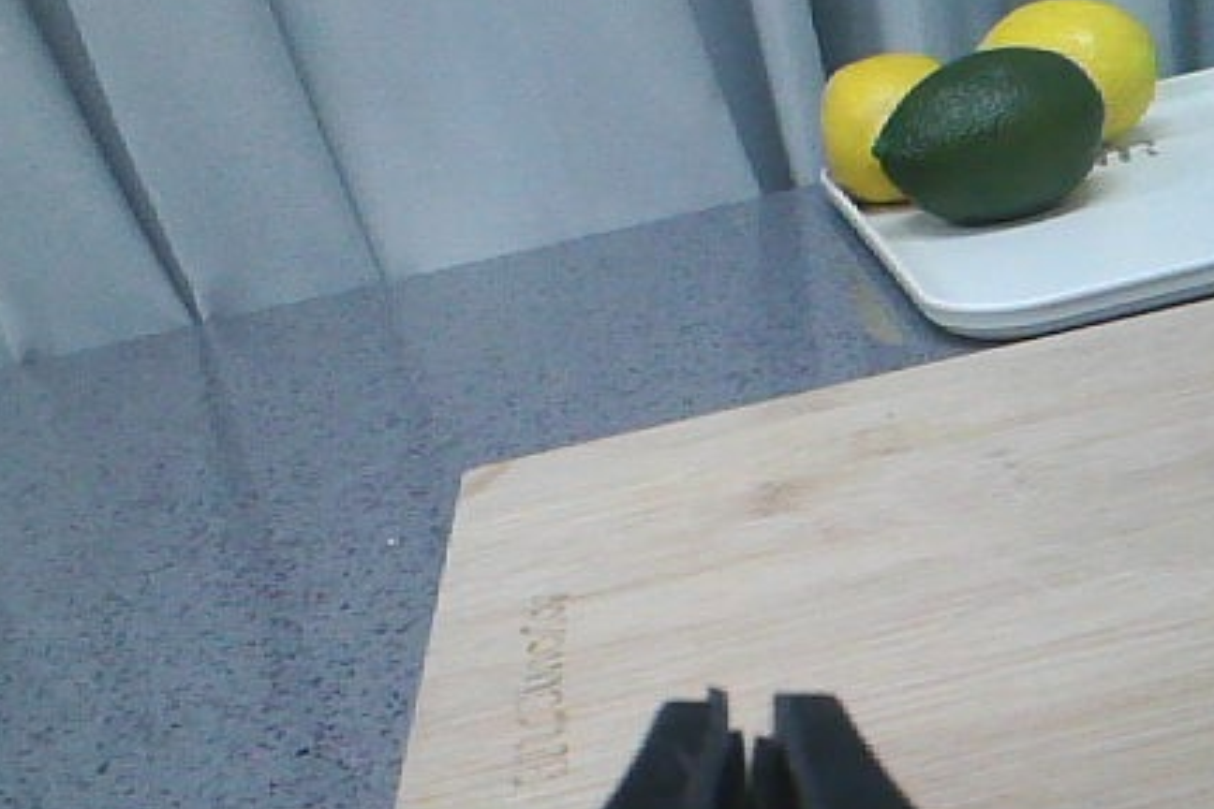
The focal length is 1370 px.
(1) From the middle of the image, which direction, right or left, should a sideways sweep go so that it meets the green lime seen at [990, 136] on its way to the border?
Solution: right
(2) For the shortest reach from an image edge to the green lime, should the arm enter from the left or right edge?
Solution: right
